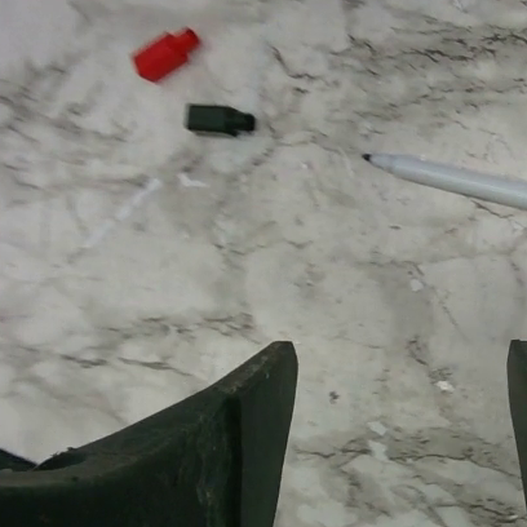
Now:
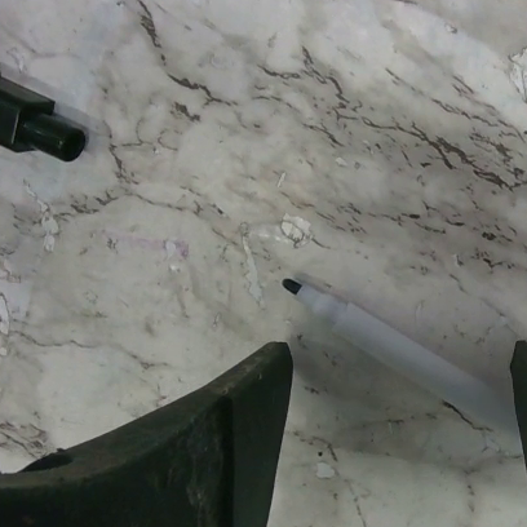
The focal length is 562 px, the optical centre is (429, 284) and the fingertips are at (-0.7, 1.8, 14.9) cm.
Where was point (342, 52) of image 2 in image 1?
[368, 29]
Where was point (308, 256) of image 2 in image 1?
[374, 141]
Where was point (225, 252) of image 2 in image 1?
[331, 158]
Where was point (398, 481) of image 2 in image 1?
[465, 276]
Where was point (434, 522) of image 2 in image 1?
[498, 302]
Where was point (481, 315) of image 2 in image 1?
[480, 139]
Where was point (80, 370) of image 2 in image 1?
[265, 263]
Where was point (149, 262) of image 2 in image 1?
[293, 180]
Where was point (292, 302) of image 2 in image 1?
[373, 172]
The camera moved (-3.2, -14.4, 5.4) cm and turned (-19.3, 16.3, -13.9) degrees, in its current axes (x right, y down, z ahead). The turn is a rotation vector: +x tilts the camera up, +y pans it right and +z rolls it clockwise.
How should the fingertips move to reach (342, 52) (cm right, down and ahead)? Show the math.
Match in image 1: (368, 29)
Lens distortion: small
With the camera's turn undone = (368, 29) rotated by (19.3, -16.3, 13.9) degrees = (272, -318)
Parallax in y = -318 − 52 = -370 px
Pixels from centre = -318 − 284 = -602 px
Depth = (focal length × move down − pixels from centre × move ahead) ÷ parallax = (562 × (-14.4) − (-602) × 5.4) ÷ (-370) = (-8092.8 − (-3250.8)) ÷ (-370) = -4842 ÷ (-370) = 13.1 cm
Right of the camera = (x − centre x) × depth ÷ focal length = (342 − 429) × 13.1 ÷ 562 = -2.0 cm
Down from the camera = (y − centre y) × depth ÷ focal length = (52 − 284) × 13.1 ÷ 562 = -5.4 cm
Offset = (right, down, depth) − fingertips = (-2.0, -5.4, 13.1) − (-0.7, 1.8, 14.9) = (-1.3, -7.2, -1.8) cm
Between the fingers? no
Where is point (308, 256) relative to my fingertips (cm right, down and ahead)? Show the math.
Match in image 1: (374, 141)
Lens distortion: small
With the camera's turn undone = (374, 141) rotated by (19.3, -16.3, 13.9) degrees = (252, -143)
Parallax in y = -143 − 256 = -399 px
Pixels from centre = -143 − 284 = -427 px
Depth = (focal length × move down − pixels from centre × move ahead) ÷ parallax = (562 × (-14.4) − (-427) × 5.4) ÷ (-399) = (-8092.8 − (-2305.8)) ÷ (-399) = -5787 ÷ (-399) = 14.5 cm
Right of the camera = (x − centre x) × depth ÷ focal length = (308 − 429) × 14.5 ÷ 562 = -3.1 cm
Down from the camera = (y − centre y) × depth ÷ focal length = (256 − 284) × 14.5 ÷ 562 = -0.7 cm
Offset = (right, down, depth) − fingertips = (-3.1, -0.7, 14.5) − (-0.7, 1.8, 14.9) = (-2.4, -2.5, -0.4) cm
Between the fingers? no
